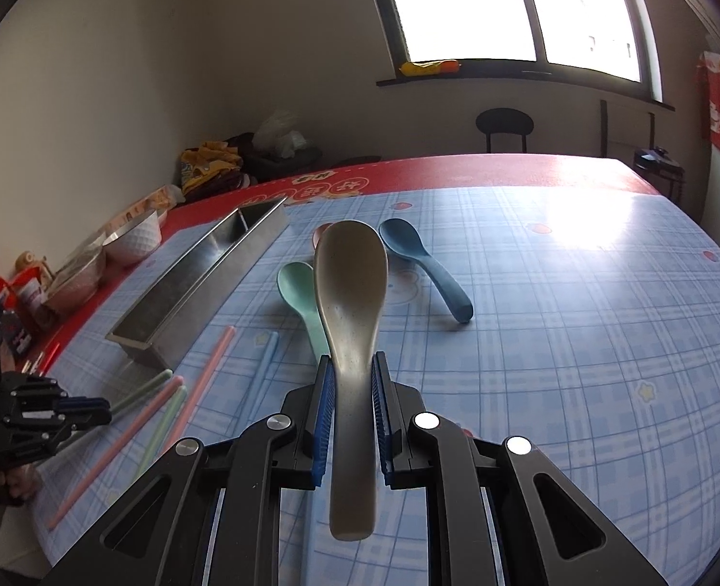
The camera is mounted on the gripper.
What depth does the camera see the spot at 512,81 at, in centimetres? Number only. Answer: 88.7
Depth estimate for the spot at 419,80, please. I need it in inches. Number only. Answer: 39.1
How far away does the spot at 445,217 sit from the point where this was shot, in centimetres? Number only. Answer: 33.2
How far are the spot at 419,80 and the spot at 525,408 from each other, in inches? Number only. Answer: 50.5
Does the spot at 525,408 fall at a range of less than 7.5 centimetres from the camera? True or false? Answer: false
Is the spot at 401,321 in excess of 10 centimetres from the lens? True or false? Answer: true
